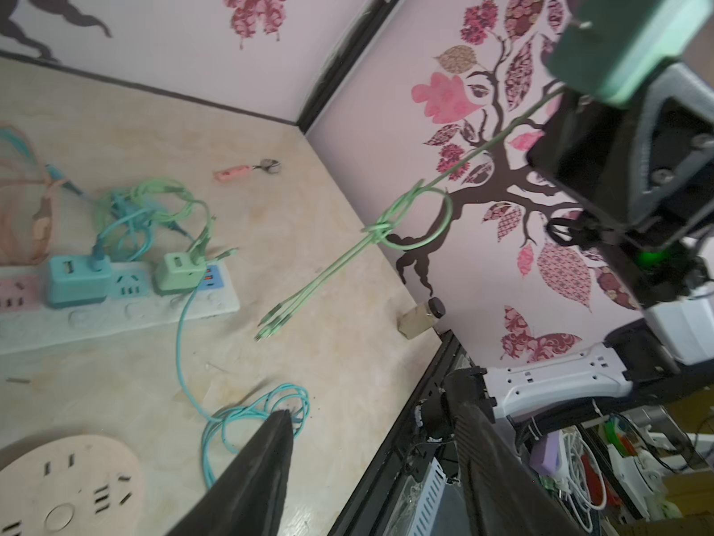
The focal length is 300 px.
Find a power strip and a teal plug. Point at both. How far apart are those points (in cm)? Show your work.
Power strip: at (78, 320), depth ≈ 27.9 cm
Teal plug: at (76, 278), depth ≈ 25.7 cm
Difference across the image ≈ 4.3 cm
Depth difference = 27.9 - 25.7 = 2.2 cm
Straight-line distance = √(difference across the image² + depth difference²) = √(4.3² + 2.2²) = 4.8 cm
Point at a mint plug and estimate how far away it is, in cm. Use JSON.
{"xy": [179, 278], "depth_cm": 33.0}
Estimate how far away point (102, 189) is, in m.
0.390
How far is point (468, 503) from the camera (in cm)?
8.6
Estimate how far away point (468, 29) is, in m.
0.717
